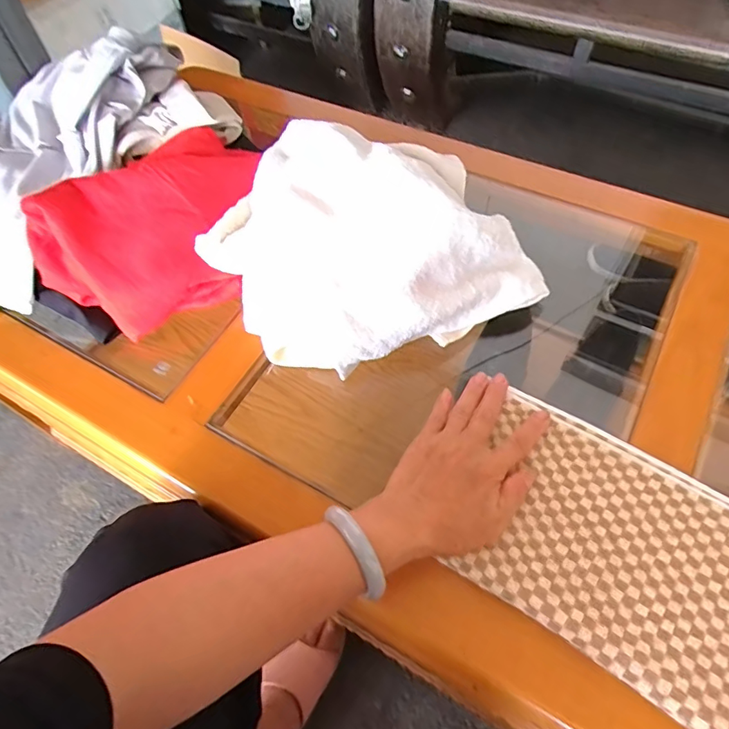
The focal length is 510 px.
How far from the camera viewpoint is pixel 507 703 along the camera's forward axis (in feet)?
1.238

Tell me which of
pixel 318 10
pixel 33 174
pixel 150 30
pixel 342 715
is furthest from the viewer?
pixel 150 30

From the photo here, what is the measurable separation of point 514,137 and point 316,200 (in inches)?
43.59

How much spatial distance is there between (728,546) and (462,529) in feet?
0.670

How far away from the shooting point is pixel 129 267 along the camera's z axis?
50.3cm

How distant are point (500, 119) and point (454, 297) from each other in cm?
107.8

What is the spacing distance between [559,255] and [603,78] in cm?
36.0

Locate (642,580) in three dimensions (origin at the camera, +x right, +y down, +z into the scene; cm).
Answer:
(20.5, 15.9, 37.2)

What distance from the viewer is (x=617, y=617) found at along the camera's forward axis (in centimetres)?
36.0

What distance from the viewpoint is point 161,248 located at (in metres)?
0.508

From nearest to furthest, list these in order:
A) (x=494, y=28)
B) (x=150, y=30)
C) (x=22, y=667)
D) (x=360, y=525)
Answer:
(x=22, y=667) → (x=360, y=525) → (x=494, y=28) → (x=150, y=30)

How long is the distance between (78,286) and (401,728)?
2.187ft

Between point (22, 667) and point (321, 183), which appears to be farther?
point (321, 183)

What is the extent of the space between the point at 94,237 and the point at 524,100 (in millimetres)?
1212

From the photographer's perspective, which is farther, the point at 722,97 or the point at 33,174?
the point at 722,97

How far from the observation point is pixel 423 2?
1.023 metres

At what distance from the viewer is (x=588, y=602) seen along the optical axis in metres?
0.365

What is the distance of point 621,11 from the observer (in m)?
0.991

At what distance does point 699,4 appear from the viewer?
957mm

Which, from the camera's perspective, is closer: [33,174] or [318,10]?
[33,174]

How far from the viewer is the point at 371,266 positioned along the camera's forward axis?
0.470 meters

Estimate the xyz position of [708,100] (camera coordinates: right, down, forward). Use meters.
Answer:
(0.655, -0.503, 0.962)

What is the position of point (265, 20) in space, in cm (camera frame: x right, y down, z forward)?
(-32.1, -110.9, 162.9)
